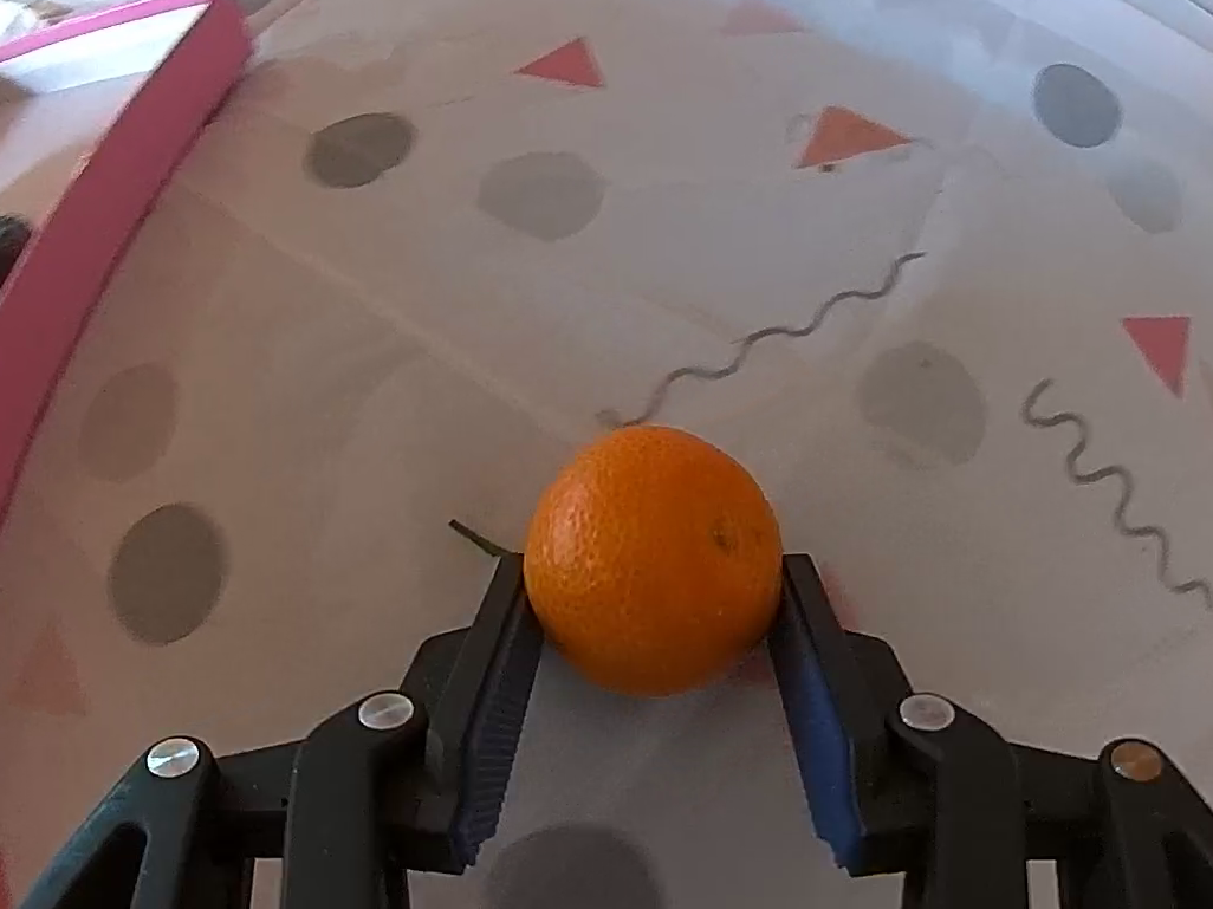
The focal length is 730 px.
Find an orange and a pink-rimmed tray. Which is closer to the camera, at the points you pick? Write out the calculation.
Orange: at (653, 544), depth ≈ 9.7 cm
Pink-rimmed tray: at (67, 128), depth ≈ 19.7 cm
Comparison: 9.7 < 19.7
Answer: orange
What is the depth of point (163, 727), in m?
0.11
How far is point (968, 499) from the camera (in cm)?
13.8
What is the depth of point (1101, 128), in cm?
18.7
